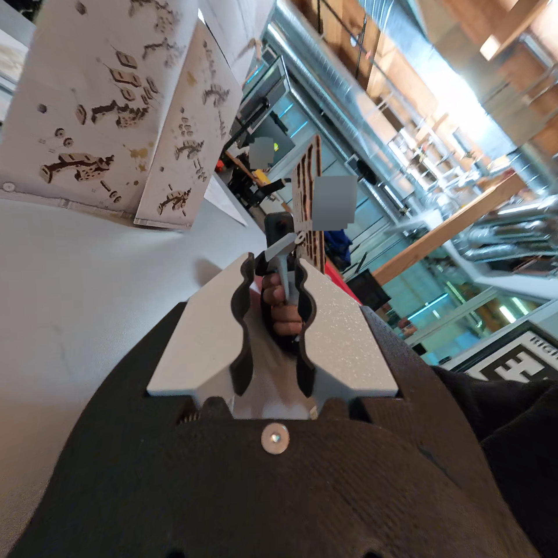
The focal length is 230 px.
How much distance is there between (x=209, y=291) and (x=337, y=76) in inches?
218.29

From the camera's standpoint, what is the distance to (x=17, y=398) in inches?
3.37

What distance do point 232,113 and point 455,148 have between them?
475.0 cm

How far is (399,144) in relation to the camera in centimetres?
423.1

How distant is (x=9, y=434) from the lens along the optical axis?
0.079m

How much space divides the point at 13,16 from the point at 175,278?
0.403 m

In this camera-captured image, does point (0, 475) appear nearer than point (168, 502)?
No

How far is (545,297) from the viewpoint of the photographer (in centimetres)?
260.9

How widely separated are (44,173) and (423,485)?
0.217 metres

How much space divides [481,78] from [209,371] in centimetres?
314.2

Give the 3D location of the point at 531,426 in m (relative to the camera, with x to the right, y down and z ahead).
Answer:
(0.288, 0.169, 0.267)

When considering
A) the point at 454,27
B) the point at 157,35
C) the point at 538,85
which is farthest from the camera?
the point at 538,85

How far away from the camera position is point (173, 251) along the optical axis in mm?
238

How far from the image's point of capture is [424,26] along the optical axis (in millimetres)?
2018

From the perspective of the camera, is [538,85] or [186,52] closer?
[186,52]

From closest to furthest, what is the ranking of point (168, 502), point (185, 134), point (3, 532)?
point (168, 502)
point (3, 532)
point (185, 134)

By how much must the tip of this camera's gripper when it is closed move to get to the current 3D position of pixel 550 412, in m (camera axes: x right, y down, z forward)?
(0.307, 0.166, 0.113)

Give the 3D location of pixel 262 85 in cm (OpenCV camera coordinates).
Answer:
(-7.6, -90.5, 109.8)

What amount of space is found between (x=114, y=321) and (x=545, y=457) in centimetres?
41.7

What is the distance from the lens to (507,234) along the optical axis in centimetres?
255.4

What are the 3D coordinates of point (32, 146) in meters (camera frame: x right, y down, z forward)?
(-0.135, -0.072, 0.128)

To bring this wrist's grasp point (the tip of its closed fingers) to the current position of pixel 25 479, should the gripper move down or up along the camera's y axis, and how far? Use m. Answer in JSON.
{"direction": "down", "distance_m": 0.079}

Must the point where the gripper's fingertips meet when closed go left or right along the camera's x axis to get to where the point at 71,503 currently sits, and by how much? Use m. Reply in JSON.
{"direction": "left", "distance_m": 0.039}

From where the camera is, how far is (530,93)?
7.690 ft

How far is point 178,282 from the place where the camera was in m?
0.211

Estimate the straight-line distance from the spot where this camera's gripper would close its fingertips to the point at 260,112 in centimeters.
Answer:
136.0

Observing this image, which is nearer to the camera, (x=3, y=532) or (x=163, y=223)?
(x=3, y=532)
